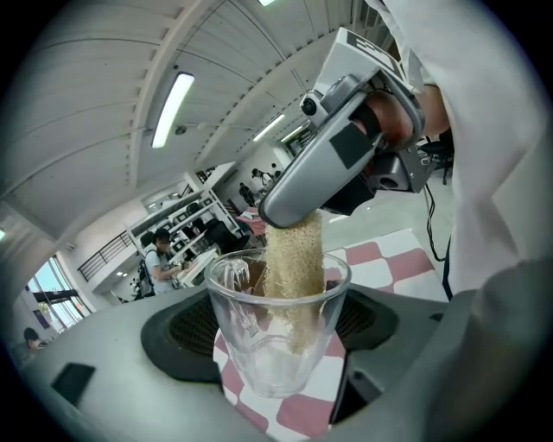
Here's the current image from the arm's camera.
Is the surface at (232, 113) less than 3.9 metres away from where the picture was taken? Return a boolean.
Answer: true
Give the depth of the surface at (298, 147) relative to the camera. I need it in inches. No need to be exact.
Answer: 230 inches
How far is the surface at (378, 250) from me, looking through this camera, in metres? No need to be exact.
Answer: 0.27 metres
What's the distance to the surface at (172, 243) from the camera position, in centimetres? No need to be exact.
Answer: 200 centimetres
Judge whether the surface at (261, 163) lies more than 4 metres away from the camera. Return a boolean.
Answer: true
